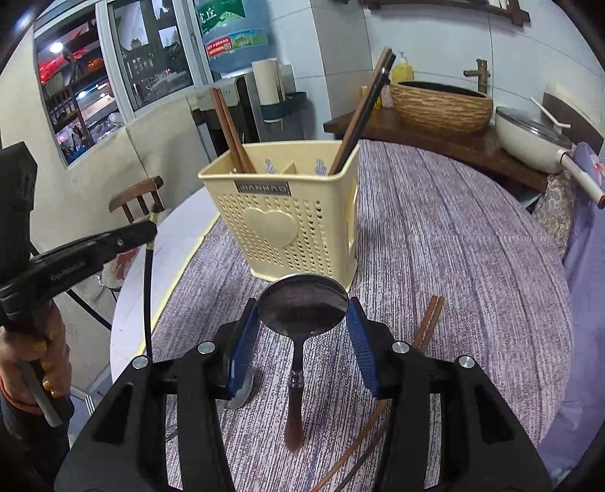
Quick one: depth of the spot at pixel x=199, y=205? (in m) 0.475 meters
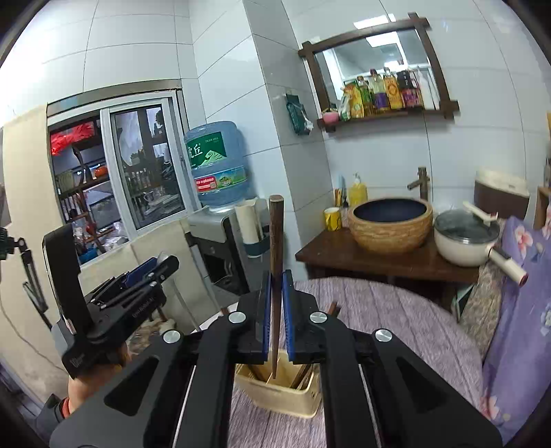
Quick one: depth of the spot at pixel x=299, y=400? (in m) 0.238 meters
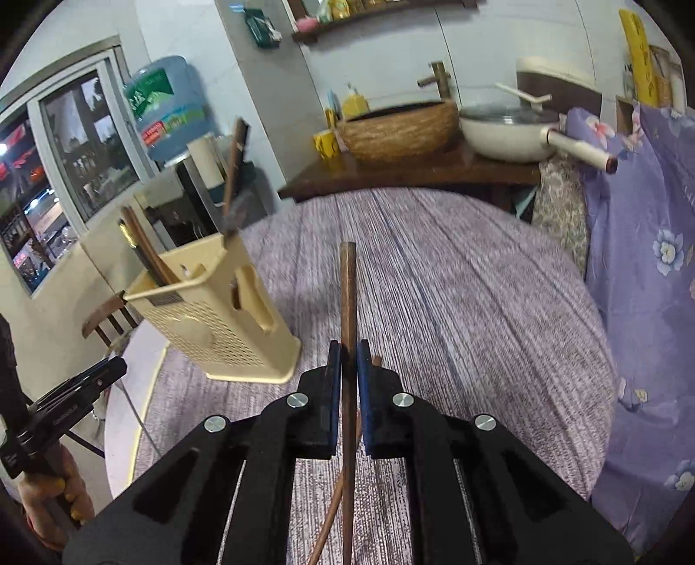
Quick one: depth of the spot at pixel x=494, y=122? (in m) 0.454 meters
